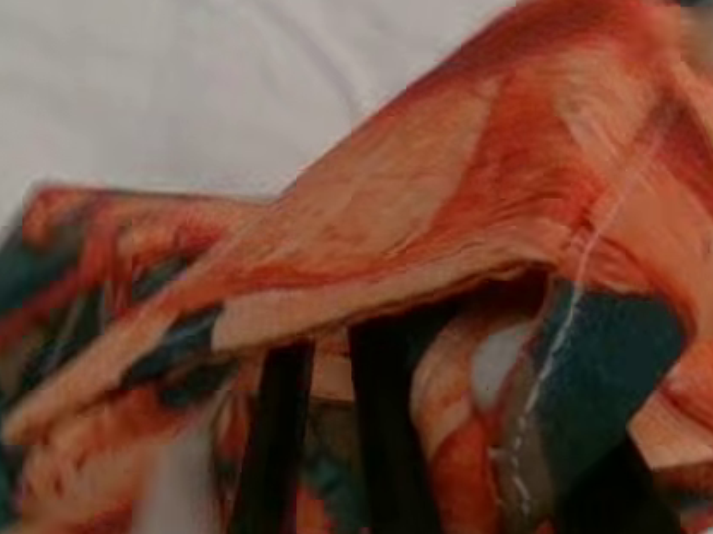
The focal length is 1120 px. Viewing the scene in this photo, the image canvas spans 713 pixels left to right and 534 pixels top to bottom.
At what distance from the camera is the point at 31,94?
0.60m

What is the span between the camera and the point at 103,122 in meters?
0.61

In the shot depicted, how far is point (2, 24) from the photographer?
60.8 centimetres

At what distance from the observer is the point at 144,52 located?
0.64 m

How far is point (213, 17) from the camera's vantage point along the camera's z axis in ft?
2.16

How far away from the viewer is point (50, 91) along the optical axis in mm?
606

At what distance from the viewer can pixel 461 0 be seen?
726 mm

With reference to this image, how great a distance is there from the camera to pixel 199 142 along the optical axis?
0.63m

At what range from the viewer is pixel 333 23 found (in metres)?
0.69
